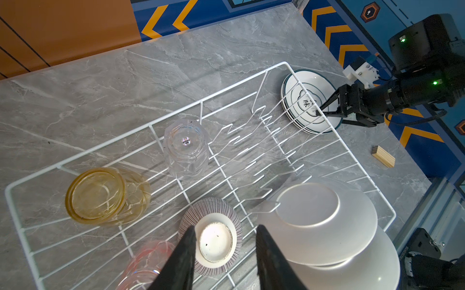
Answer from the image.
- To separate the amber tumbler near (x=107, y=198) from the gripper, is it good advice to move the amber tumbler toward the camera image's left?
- yes
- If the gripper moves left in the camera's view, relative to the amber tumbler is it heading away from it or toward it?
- toward it
